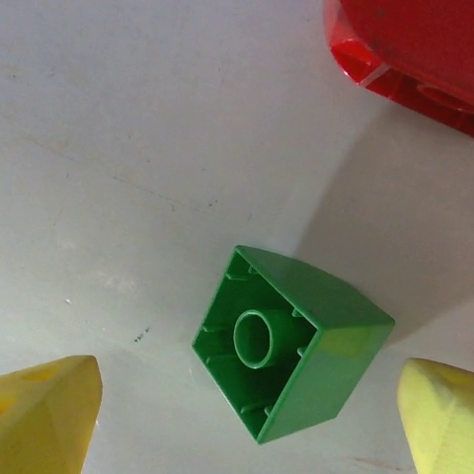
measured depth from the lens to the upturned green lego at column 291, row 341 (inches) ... 3.4
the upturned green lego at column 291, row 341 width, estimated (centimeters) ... 4.1
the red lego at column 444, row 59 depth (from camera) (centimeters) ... 5.8
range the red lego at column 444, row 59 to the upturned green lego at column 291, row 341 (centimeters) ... 6.0
